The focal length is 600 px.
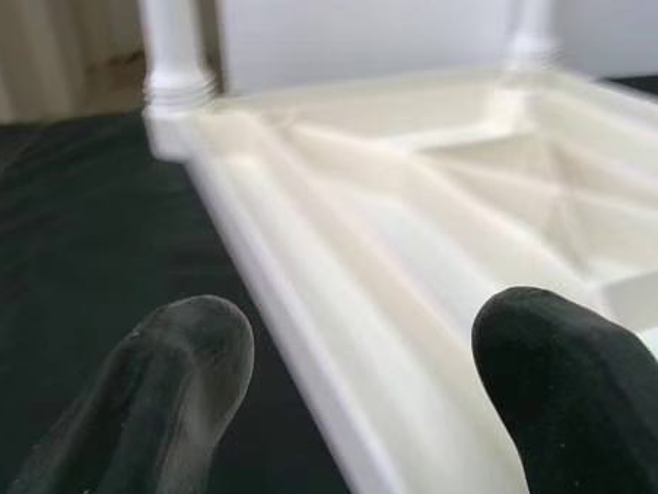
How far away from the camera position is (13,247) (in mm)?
335

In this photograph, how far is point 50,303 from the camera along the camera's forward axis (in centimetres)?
28.5

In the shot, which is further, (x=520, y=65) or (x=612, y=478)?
(x=520, y=65)

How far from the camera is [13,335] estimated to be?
0.873ft

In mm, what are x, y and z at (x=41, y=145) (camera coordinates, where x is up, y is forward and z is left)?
(80, 471, 228)

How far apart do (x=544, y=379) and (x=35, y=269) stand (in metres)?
0.298

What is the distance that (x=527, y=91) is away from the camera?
49.6 cm

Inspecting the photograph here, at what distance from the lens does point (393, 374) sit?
224 mm

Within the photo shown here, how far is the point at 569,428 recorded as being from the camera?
2.82 inches

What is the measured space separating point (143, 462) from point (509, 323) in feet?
0.189

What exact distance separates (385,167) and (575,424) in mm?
311

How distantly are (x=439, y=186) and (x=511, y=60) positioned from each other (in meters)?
0.256

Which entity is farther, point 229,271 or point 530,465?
point 229,271

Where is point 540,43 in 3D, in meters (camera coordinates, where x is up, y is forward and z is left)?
(0.173, 0.522, -0.180)

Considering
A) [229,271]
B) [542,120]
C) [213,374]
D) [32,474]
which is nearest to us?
[32,474]

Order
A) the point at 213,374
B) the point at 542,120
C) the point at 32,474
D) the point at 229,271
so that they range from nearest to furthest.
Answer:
1. the point at 32,474
2. the point at 213,374
3. the point at 229,271
4. the point at 542,120

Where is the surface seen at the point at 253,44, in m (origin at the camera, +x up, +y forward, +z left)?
(0.176, 0.530, 0.067)

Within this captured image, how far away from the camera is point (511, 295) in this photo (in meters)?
0.097

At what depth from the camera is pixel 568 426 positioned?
7.2 cm

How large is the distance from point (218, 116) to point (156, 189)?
7.7cm

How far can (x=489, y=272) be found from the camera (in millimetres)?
283

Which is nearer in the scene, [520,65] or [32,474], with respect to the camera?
[32,474]

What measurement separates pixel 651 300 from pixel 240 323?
0.215 meters
